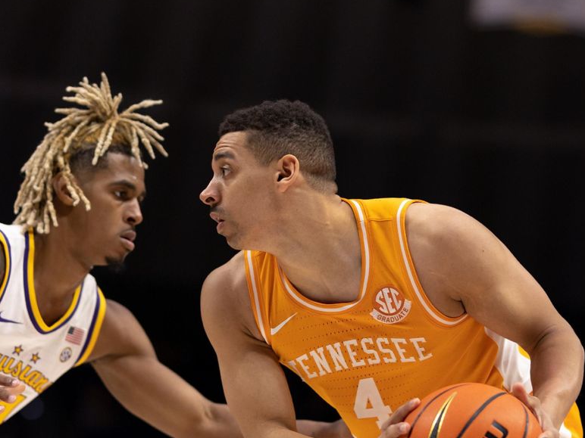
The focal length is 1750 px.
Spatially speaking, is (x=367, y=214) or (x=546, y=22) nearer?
(x=367, y=214)

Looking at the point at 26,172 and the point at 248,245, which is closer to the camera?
the point at 248,245

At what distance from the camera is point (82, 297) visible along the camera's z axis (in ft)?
26.0

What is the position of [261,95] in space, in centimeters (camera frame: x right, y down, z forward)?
(-26, -103, 1453)

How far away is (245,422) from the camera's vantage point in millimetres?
6129

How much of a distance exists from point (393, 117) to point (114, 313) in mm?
7028

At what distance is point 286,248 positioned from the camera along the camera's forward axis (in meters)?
5.96

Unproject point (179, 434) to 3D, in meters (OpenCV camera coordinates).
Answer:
(-0.52, 0.99, 8.01)

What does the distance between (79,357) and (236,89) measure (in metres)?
6.78

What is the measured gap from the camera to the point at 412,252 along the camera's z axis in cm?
581

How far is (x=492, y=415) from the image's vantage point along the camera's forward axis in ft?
15.8

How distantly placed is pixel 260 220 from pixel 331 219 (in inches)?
10.2

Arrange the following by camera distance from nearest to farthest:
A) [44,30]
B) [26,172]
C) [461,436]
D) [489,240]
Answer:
[461,436]
[489,240]
[26,172]
[44,30]

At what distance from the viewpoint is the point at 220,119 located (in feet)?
47.6

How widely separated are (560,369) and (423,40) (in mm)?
9234

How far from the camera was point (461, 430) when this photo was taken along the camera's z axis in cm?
480

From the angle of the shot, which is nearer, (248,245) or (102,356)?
(248,245)

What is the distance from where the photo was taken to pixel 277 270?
622 centimetres

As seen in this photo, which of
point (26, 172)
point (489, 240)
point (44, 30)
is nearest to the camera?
point (489, 240)

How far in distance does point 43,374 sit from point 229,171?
6.78 ft

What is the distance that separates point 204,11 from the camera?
14.0 meters

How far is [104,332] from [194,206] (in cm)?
715

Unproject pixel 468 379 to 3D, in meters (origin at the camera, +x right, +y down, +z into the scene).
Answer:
(0.63, 0.58, 6.29)
